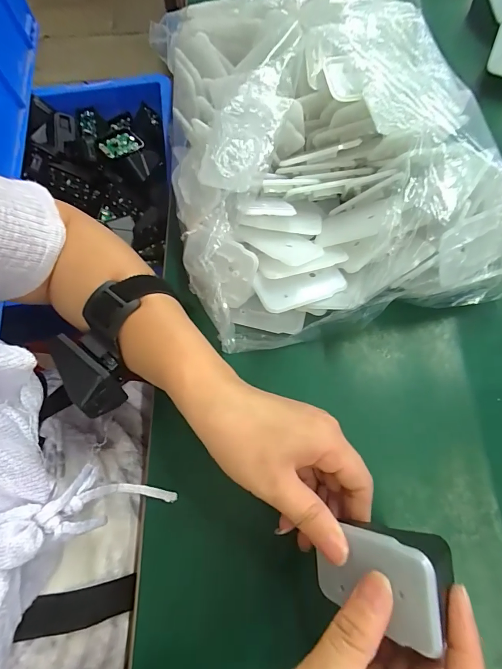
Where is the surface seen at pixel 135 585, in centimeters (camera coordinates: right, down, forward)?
(-8.7, 19.1, 28.0)

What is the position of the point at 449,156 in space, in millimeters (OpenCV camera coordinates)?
(132, -118, 232)

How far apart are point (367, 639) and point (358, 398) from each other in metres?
0.16

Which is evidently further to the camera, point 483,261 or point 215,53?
point 215,53

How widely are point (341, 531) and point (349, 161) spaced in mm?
266

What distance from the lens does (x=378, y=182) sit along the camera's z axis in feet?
0.88

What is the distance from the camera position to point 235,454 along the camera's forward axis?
7.73 inches

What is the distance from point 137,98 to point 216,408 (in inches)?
23.69

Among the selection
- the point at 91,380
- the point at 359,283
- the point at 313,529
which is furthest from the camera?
the point at 359,283

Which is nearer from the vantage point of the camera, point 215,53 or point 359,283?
point 359,283

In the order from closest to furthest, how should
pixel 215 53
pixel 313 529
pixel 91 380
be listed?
pixel 313 529, pixel 91 380, pixel 215 53

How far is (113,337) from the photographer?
24.5 cm

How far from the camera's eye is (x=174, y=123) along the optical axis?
0.32 m

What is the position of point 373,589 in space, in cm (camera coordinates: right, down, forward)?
(5.8, 11.9, 16.8)

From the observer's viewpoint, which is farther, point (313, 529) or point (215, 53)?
point (215, 53)

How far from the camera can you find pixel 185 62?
0.976 ft

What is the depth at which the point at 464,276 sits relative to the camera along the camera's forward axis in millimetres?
249

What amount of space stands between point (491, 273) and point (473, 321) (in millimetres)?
43

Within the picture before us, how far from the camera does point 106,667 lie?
0.862ft

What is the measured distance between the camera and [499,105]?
14.31 inches

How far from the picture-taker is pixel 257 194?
0.31m

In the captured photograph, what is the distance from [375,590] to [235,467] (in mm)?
87

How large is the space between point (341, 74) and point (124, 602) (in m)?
0.42
